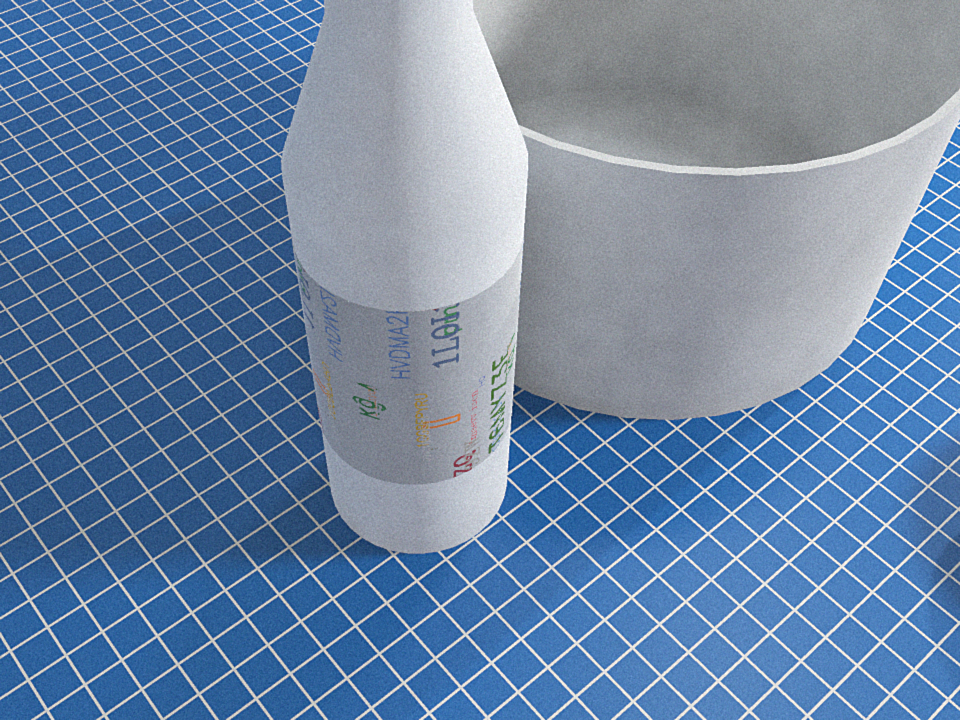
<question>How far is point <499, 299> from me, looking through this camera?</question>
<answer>0.276 metres</answer>
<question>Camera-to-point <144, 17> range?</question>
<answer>0.545 metres</answer>
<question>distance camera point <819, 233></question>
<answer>0.324 metres</answer>
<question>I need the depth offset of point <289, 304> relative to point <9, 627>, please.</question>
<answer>0.089 metres</answer>
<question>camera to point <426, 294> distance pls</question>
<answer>0.258 metres</answer>
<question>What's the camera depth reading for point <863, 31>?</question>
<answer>0.426 metres</answer>
